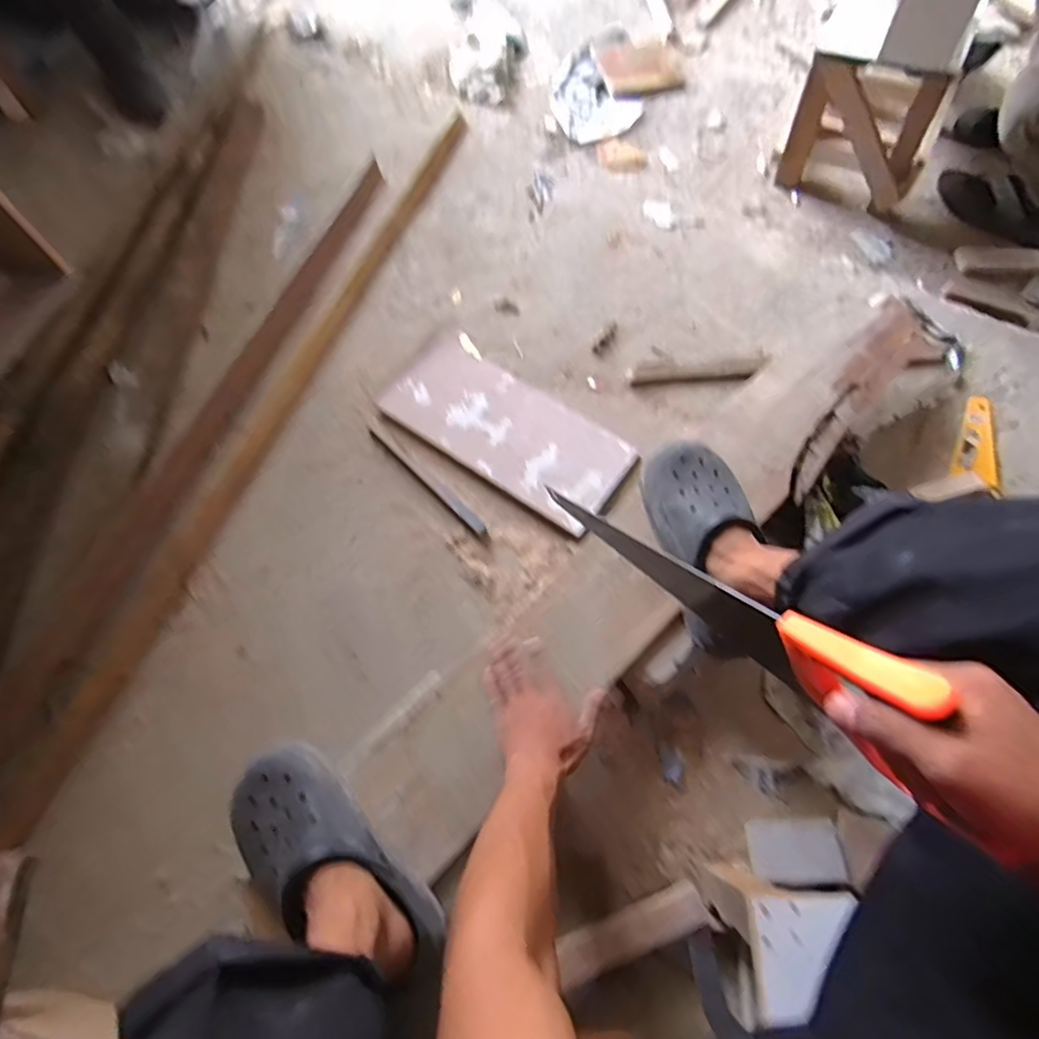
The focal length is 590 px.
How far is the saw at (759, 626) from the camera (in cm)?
46.6
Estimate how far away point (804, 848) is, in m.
0.679
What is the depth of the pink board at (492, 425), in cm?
92.6
